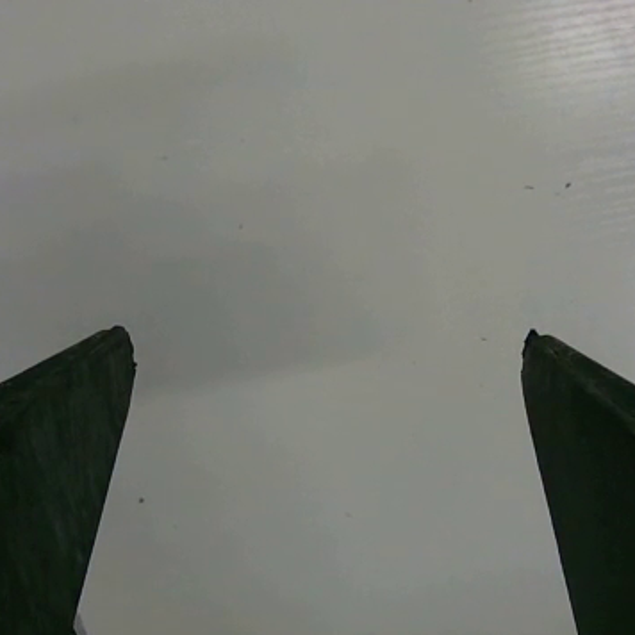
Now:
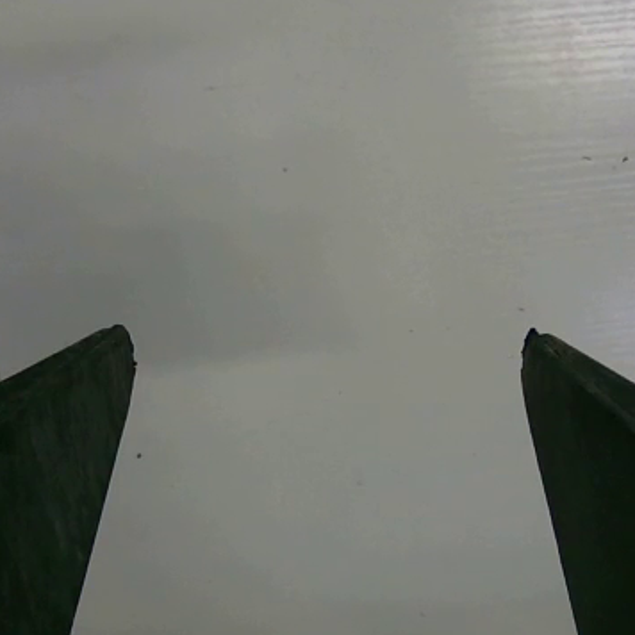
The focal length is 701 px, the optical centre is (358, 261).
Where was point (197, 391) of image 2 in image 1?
[189, 436]
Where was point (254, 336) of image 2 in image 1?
[234, 381]
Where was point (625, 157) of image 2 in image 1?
[568, 183]
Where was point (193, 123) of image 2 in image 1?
[155, 192]
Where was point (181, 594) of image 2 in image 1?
[198, 626]
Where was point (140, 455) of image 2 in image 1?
[145, 498]
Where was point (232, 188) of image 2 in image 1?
[198, 247]
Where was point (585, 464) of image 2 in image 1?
on the gripper
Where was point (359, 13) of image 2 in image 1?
[293, 74]
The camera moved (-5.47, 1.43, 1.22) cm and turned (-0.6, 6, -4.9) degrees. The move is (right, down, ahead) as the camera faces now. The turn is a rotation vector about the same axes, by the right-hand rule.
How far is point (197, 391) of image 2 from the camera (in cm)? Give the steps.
In image 1: (189, 436)
Lens distortion: small
Corrected for the turn = (189, 436) rotated by (0.6, -6, 4.9) degrees = (95, 415)
Shift in x = 95 - 197 = -102 px
Pixels from centre = 95 - 358 = -263 px
Depth = (focal length * move right - pixels from centre * move ahead) / shift = (701 * (-5.47) - (-263) * 1.22) / (-102) = (-3834.47 - (-320.86)) / (-102) = -3513.61 / (-102) = 34.4 cm
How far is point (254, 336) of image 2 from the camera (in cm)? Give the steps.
In image 1: (234, 381)
Lens distortion: small
Corrected for the turn = (234, 381) rotated by (0.6, -6, 4.9) degrees = (147, 362)
Shift in x = 147 - 254 = -107 px
Pixels from centre = 147 - 358 = -211 px
Depth = (focal length * move right - pixels from centre * move ahead) / shift = (701 * (-5.47) - (-211) * 1.22) / (-107) = (-3834.47 - (-257.42)) / (-107) = -3577.05 / (-107) = 33.4 cm
